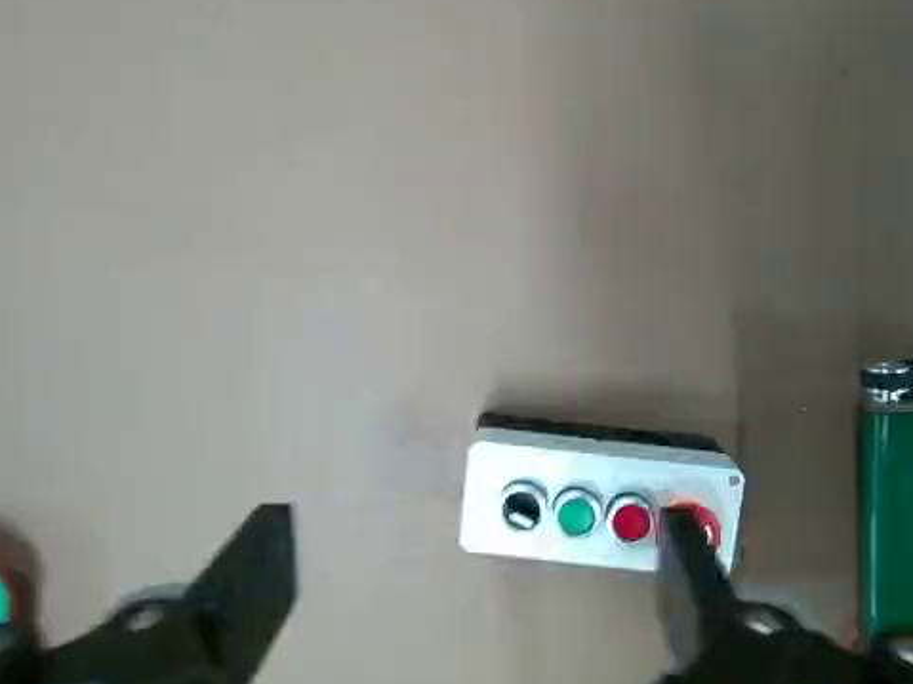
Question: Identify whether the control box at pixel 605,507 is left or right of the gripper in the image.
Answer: Right

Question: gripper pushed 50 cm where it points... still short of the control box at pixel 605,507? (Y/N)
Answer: N

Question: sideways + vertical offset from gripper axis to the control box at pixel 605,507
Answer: Right: 5.6 cm, then down: 12.1 cm

